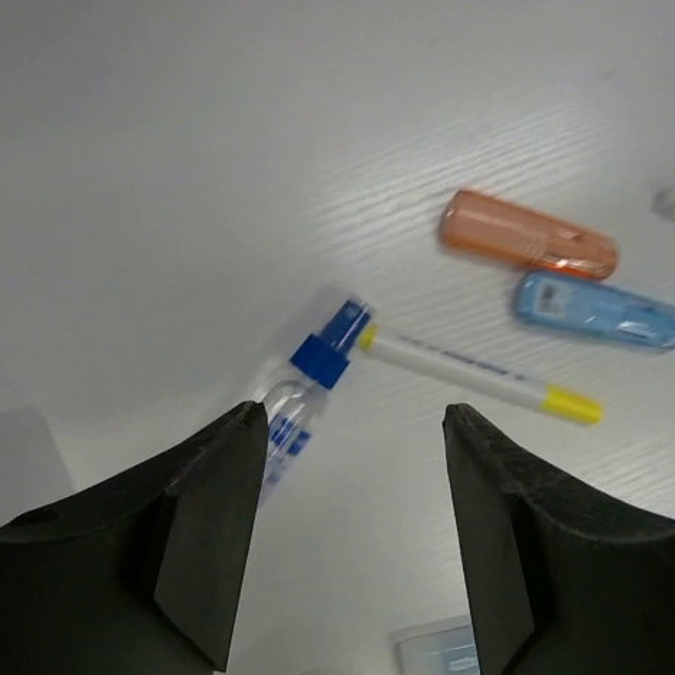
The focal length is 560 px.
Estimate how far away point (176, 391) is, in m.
0.255
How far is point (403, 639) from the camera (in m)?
0.266
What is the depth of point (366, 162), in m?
0.259
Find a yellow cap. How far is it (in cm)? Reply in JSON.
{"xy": [561, 401], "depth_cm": 26.2}
